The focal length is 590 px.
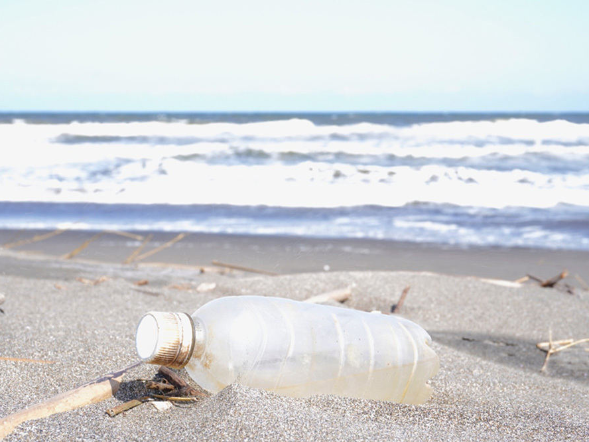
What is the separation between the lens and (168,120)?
25534 mm

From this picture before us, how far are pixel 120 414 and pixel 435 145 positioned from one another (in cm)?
1635

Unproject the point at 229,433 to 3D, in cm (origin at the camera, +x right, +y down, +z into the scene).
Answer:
(-17, 54, 150)

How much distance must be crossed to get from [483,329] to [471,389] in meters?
1.41

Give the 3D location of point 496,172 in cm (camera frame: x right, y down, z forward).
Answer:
(445, -107, 1303)

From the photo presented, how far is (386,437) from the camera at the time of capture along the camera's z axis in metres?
1.55

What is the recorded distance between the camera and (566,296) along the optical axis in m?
4.16

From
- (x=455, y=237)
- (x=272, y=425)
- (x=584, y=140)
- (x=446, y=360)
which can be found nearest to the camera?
(x=272, y=425)

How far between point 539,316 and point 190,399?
276 cm

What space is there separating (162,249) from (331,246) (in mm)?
1794

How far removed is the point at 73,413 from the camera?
159cm

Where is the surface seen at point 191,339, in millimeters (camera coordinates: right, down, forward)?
(-266, 306, 1511)

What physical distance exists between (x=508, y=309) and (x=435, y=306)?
1.54ft

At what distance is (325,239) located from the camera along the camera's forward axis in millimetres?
6774

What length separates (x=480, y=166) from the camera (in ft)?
45.1

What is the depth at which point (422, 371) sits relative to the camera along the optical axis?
199 cm

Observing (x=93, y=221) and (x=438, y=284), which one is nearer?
(x=438, y=284)

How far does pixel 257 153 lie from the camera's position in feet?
50.8

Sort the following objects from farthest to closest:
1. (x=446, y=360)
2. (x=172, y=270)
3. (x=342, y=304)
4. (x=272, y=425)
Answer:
(x=172, y=270) > (x=342, y=304) > (x=446, y=360) > (x=272, y=425)

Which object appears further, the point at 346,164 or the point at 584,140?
the point at 584,140

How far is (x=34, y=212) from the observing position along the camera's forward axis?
8.60 meters

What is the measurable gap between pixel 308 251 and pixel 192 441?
182 inches

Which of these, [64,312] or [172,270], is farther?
[172,270]
